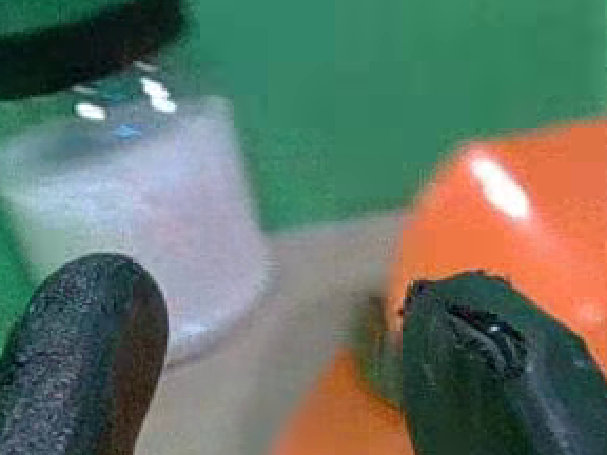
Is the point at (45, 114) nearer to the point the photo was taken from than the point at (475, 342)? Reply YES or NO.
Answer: NO.
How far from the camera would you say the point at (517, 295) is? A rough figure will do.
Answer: 4 inches.
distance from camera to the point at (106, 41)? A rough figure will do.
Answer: 12 inches.
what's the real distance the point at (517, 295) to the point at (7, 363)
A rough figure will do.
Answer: 2 inches.
